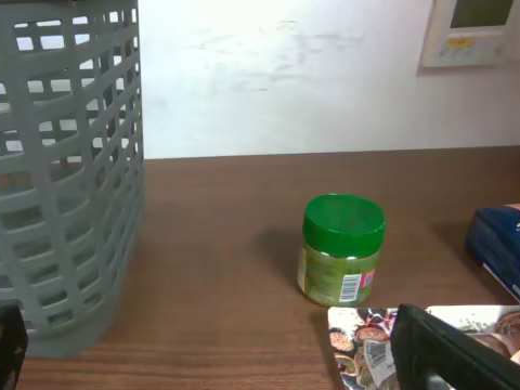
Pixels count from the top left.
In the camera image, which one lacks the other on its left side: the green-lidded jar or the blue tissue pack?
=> the green-lidded jar
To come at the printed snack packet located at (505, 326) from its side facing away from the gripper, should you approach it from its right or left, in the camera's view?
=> right
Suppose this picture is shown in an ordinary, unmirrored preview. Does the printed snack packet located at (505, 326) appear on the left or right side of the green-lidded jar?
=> right
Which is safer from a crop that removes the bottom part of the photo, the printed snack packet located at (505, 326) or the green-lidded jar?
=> the green-lidded jar
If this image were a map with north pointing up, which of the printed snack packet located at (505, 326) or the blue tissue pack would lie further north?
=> the blue tissue pack
